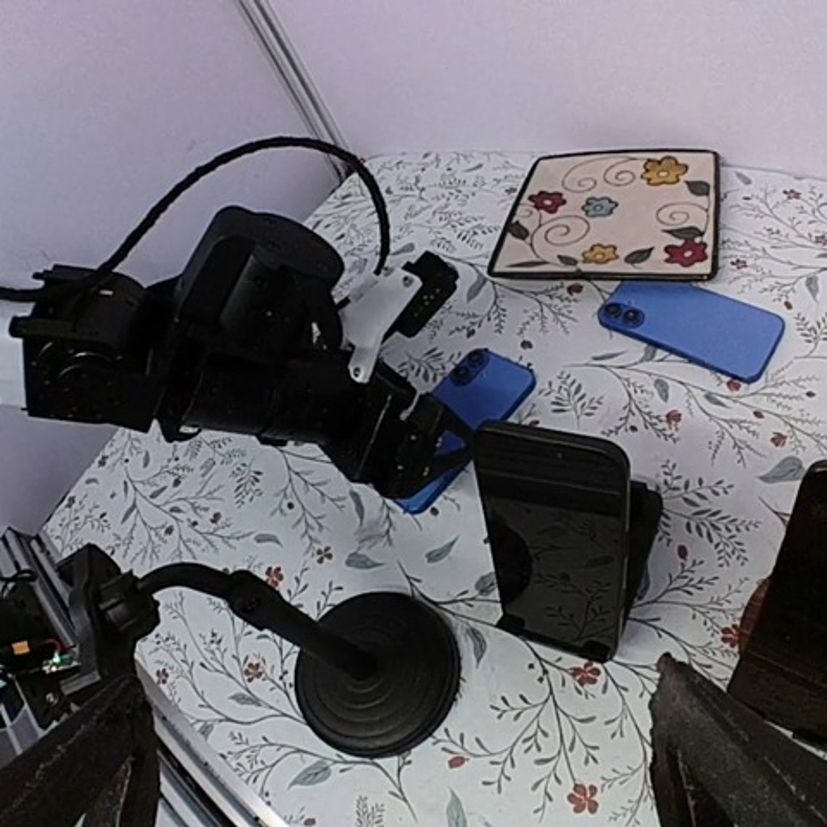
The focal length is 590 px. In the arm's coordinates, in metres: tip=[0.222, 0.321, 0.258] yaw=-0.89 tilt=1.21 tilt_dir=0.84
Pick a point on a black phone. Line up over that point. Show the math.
Black phone: at (552, 536)
Spot straight below the gripper: (584, 786)
Error right in the image: about 0.015 m (as if seen from straight overhead; perspective puts the point's pixel left of the landing spot)
Error up in the image: about 0.105 m
Image right, in the arm's axes = (cos(yaw), sin(yaw)) = (cos(-0.89), sin(-0.89)) = (0.629, -0.777)
Image up, in the arm's axes = (-sin(yaw), cos(yaw)) = (0.777, 0.629)
Move = error right * image right + error up * image up = 0.015 * (0.629, -0.777) + 0.105 * (0.777, 0.629) = (0.091, 0.054) m
Target = tip + move = (0.222, 0.321) + (0.091, 0.054) = (0.313, 0.375) m
Distance to move = sqrt(0.091^2 + 0.054^2) = 0.106 m
Lined up before moving (within 0.02 m)? 0.106 >= 0.02, so no
